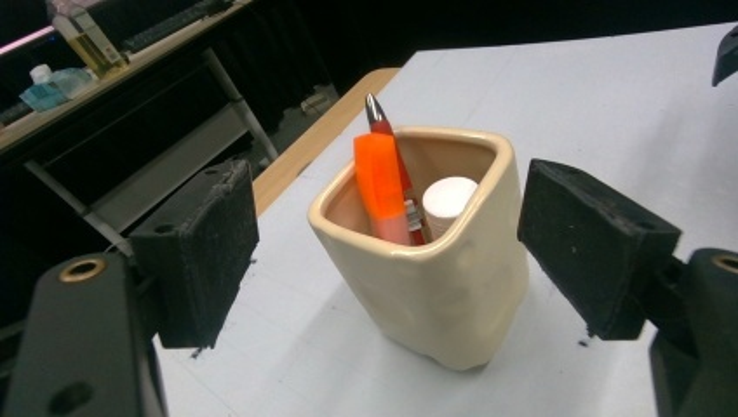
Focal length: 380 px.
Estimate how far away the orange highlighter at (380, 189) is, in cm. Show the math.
Real size ≈ 2.1 cm
Opposite edges: (360, 193), (401, 186)
Apparent size = √((401 − 360)² + (193 − 186)²) = 42 px
Distance = focal length × real size ÷ apparent size = 380 × 2.1 ÷ 42 = 19.0 cm
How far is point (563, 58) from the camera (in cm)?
41.4
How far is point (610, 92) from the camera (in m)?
0.343
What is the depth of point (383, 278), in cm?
16.3
